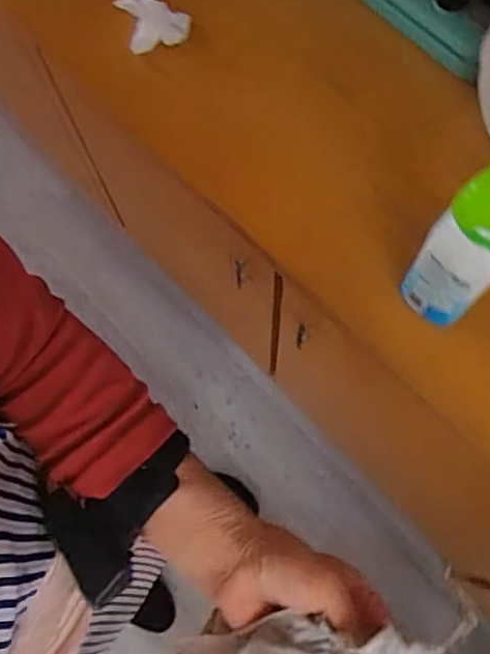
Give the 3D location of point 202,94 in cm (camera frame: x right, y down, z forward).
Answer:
(-5.5, -29.9, 71.4)

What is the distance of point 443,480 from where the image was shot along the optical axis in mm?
1187

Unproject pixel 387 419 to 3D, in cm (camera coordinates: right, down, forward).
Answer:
(28.7, 18.0, 119.2)

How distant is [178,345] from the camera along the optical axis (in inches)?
54.24

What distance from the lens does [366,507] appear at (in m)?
1.27

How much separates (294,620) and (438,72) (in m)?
0.58

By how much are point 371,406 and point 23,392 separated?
0.93m

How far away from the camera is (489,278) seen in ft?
1.49

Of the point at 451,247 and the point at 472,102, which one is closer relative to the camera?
the point at 451,247

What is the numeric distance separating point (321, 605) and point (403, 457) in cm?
90.3

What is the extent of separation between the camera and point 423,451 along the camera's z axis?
3.881 feet

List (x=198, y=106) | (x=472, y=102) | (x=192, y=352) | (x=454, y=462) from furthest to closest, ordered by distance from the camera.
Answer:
1. (x=192, y=352)
2. (x=454, y=462)
3. (x=198, y=106)
4. (x=472, y=102)

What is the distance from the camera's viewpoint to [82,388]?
37.2 cm

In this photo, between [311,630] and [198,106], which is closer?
[311,630]

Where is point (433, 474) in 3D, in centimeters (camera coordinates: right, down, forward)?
(37.5, 28.6, 119.3)

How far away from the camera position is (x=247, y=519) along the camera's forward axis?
0.38m

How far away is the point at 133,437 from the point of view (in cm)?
37.6

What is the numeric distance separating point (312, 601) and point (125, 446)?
0.463 feet

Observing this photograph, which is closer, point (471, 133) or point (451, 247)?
point (451, 247)

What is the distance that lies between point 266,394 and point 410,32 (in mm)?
824

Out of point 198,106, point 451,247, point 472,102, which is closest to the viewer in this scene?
point 451,247

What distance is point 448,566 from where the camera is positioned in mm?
1200

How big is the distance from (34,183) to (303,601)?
4.795 ft
